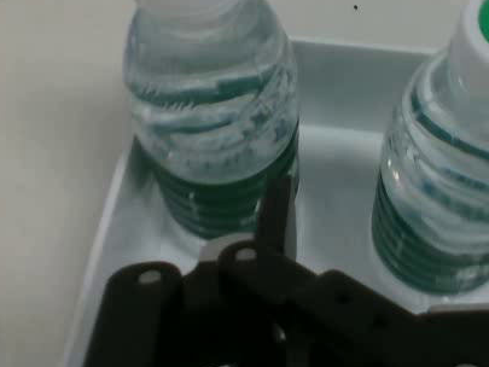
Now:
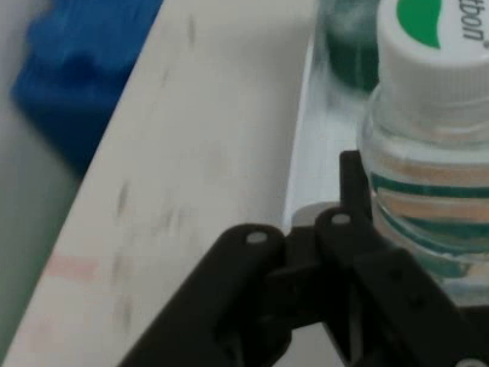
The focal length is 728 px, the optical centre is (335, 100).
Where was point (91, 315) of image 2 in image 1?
out of view
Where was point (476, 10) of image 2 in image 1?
moved
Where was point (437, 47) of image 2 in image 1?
moved
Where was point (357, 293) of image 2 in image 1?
on the gripper
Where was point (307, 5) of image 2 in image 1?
hidden
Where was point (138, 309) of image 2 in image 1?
out of view
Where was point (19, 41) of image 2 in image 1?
out of view
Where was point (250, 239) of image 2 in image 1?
on the gripper
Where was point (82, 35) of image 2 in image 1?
out of view
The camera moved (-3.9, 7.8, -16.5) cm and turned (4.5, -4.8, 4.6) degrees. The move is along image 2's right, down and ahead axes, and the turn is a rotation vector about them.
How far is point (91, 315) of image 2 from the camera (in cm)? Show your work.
In image 1: out of view, so can't triangulate
Depth by eye ≈ 43.6 cm
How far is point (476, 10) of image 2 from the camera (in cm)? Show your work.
In image 1: it moved, so can't triangulate
Depth by eye ≈ 14.9 cm
